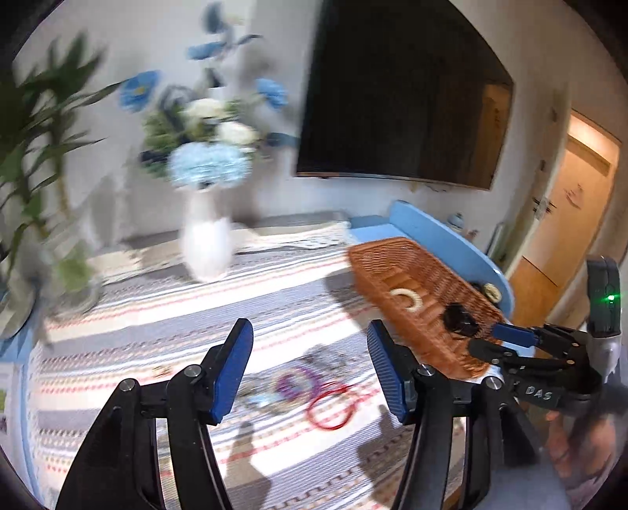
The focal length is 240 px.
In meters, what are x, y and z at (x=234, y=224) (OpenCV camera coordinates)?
(-0.163, -0.076, 0.482)

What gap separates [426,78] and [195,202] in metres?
0.532

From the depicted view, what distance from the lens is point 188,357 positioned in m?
0.268

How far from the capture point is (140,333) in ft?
0.899

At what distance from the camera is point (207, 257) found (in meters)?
0.344

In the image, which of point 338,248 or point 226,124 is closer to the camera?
point 226,124

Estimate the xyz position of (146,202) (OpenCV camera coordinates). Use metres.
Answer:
(-0.316, -0.112, 0.369)

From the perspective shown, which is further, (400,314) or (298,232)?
(298,232)

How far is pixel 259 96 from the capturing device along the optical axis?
0.348 m

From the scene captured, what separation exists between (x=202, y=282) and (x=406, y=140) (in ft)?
1.650

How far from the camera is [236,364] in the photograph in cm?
9.2

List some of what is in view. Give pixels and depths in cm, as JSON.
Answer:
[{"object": "counter", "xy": [157, 302], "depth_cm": 32.6}, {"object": "loose jewelry", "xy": [309, 385], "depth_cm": 27.0}]

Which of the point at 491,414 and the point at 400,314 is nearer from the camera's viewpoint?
the point at 491,414

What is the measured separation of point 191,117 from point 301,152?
0.188m

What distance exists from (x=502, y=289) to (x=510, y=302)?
38 mm

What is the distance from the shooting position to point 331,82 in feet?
1.023

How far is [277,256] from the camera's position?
470 millimetres

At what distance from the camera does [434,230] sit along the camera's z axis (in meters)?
0.565
